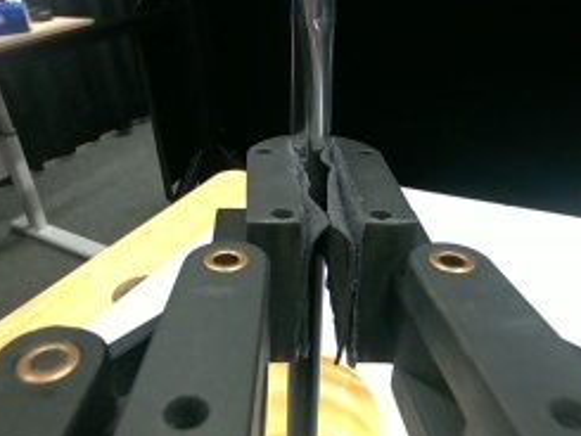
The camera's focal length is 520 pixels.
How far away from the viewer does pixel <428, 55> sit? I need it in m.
0.836 metres
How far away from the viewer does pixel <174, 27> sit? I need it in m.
1.369 metres
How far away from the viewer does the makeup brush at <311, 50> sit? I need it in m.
0.104 metres
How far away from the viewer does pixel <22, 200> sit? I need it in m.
1.723 metres
